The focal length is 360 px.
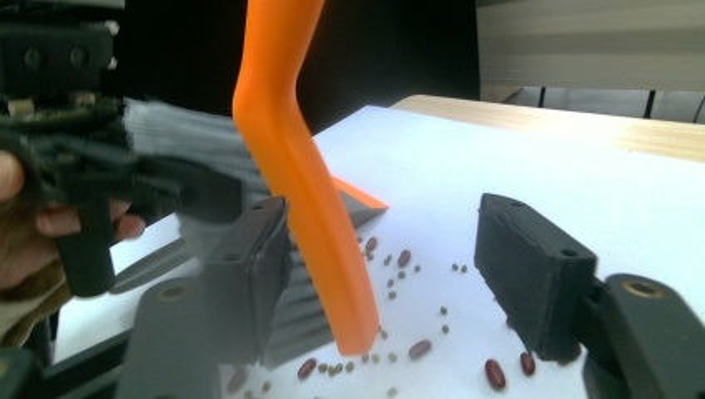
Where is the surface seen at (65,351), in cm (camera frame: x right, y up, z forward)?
(-25.8, -13.8, 32.3)

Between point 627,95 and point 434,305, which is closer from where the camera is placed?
point 434,305

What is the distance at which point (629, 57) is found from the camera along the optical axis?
1.145 metres

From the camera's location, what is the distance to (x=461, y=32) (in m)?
1.180

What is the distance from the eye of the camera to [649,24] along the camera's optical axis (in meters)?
1.071

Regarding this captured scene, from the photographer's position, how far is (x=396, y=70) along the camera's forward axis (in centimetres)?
105.4

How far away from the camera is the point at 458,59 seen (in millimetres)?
1205

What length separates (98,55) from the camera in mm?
189

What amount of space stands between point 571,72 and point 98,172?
1530 millimetres

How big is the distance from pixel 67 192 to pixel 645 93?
1.984 meters

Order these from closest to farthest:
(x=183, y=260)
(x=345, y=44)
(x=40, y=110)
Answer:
(x=40, y=110), (x=183, y=260), (x=345, y=44)

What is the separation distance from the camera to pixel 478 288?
0.817ft

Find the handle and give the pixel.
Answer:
(286, 140)

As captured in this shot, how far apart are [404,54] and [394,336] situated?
97.7cm

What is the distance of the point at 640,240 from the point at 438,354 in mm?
159

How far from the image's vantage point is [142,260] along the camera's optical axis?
340 mm

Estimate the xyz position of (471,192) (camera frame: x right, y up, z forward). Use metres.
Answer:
(0.113, 0.006, 0.341)
